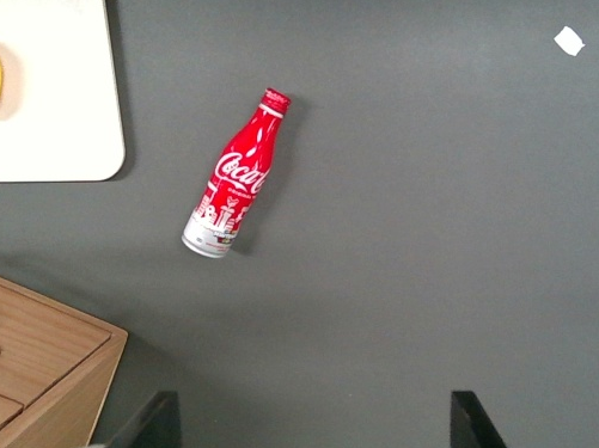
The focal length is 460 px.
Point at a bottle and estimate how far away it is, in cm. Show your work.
Location: (242, 170)
Opposite edges: (199, 252), (281, 94)
Size in pixels = √((281 − 199)² + (252 − 94)²) = 178 px
Actual size ≈ 18.5 cm
Distance from the camera = focal length × actual size / size in pixels = 460 × 18.5 / 178 = 47.8 cm
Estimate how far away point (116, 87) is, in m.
0.49
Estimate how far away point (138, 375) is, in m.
0.58
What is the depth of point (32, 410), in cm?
41.2
